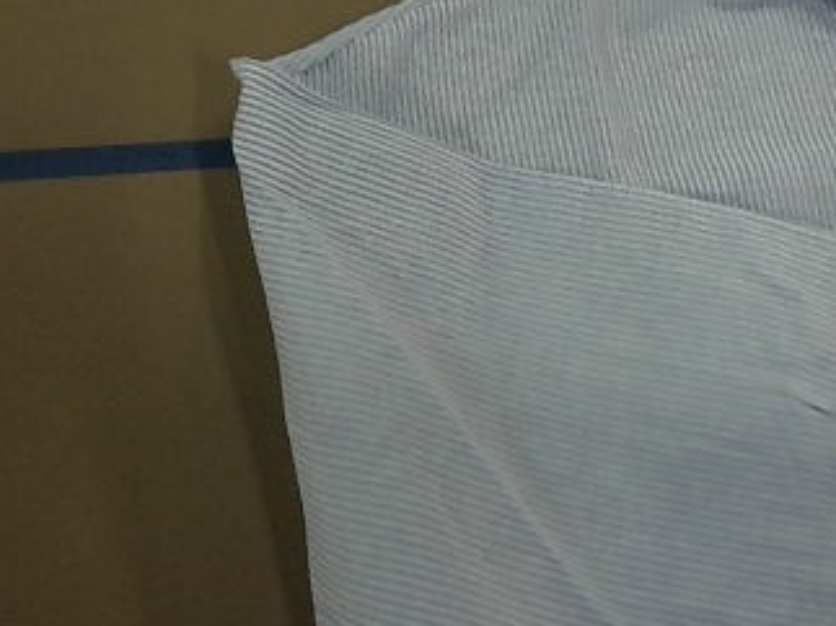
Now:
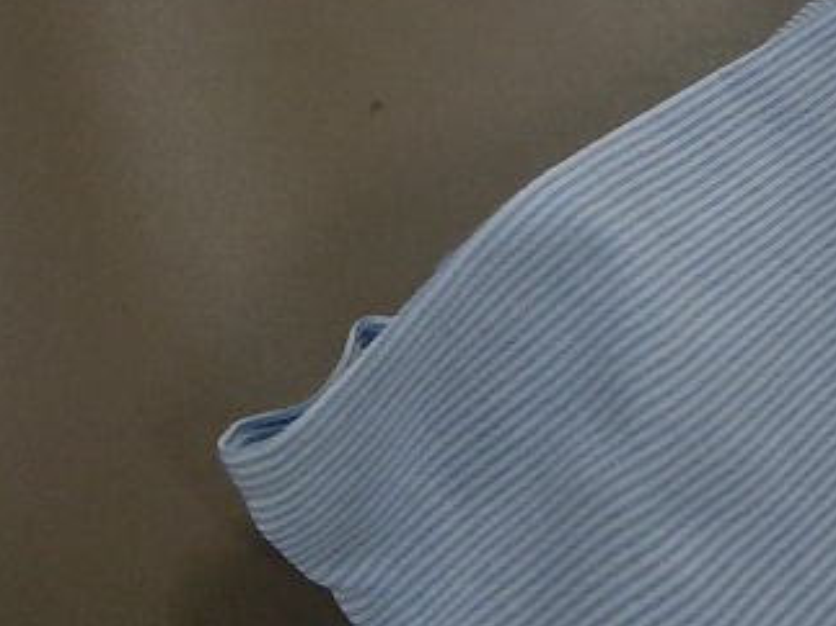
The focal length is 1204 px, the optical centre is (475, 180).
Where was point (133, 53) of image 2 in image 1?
out of view
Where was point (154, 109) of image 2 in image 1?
out of view
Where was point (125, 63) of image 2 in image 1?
out of view
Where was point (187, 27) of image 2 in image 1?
out of view
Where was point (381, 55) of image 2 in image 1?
out of view
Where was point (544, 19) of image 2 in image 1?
out of view
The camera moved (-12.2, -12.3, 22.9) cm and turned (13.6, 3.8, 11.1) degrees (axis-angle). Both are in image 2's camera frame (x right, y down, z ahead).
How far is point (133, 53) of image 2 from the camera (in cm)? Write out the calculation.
Match in image 1: out of view, so can't triangulate
Depth ≈ 29.5 cm
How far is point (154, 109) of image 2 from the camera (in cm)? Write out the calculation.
Match in image 1: out of view, so can't triangulate
Depth ≈ 28.7 cm
